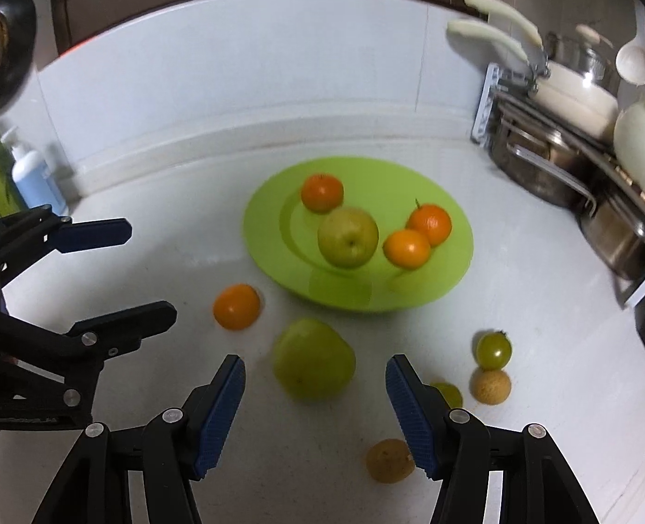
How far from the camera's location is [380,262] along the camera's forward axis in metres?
0.242

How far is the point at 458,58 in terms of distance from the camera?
352mm

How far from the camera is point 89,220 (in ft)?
1.001

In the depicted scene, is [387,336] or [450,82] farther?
[450,82]

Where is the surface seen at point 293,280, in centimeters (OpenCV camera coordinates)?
(-2.1, 1.4, 21.4)

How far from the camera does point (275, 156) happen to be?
0.387 meters

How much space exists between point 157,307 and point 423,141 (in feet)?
1.540

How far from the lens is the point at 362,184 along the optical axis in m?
0.321

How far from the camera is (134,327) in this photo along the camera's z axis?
10.7 cm

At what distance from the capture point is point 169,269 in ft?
0.797

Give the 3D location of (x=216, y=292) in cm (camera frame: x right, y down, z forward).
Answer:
(-8.9, 2.5, 22.7)

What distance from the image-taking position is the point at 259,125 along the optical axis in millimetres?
378

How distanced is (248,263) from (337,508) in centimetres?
20.6

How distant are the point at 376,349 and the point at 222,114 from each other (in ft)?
1.230

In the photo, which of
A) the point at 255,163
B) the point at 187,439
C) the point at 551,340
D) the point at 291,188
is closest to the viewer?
the point at 187,439

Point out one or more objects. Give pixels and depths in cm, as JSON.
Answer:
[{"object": "yellow-green pear", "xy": [347, 237], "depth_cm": 21.1}, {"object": "green plate", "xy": [446, 270], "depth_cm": 22.4}, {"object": "large green apple", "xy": [314, 358], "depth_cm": 14.5}, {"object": "loose orange", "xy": [236, 307], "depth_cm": 19.0}]

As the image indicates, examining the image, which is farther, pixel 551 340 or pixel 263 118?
pixel 263 118

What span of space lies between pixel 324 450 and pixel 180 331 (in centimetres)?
14.0
